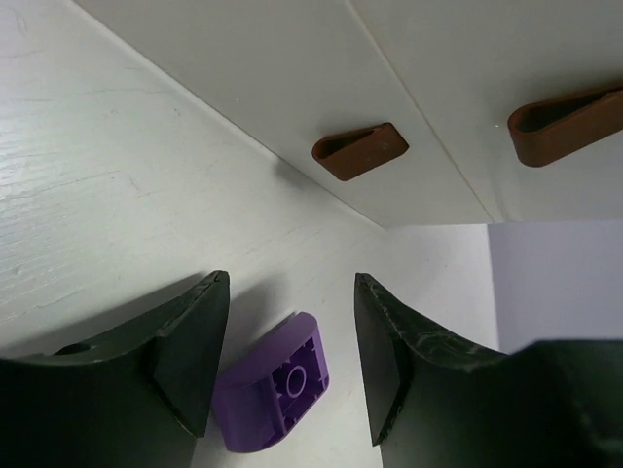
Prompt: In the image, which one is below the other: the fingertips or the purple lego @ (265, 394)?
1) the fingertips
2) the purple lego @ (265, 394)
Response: 2) the purple lego @ (265, 394)

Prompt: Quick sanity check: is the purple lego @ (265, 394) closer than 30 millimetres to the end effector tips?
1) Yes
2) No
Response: 2) No

